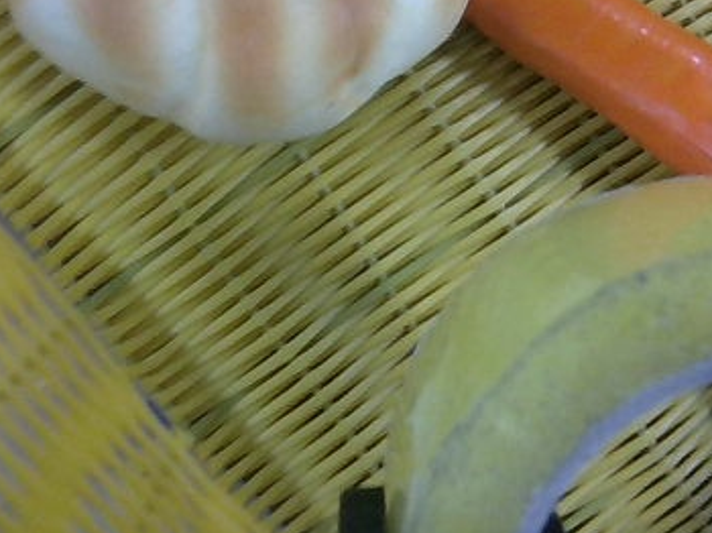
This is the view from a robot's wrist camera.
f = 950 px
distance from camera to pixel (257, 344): 25.3cm
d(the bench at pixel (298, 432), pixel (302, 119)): Not in this picture
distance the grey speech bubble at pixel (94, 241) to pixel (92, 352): Not in frame
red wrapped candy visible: Nope
